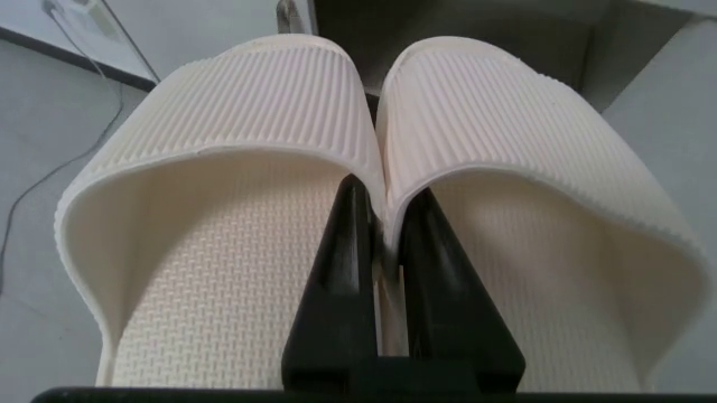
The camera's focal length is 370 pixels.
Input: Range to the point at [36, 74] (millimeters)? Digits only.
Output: 1357
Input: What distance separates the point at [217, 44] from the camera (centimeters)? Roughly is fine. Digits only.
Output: 41
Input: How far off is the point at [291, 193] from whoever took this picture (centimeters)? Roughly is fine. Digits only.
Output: 14
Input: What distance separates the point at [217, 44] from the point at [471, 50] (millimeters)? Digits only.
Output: 338
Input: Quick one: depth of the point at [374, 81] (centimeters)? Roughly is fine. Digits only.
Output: 49
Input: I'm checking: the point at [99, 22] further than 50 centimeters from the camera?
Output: Yes
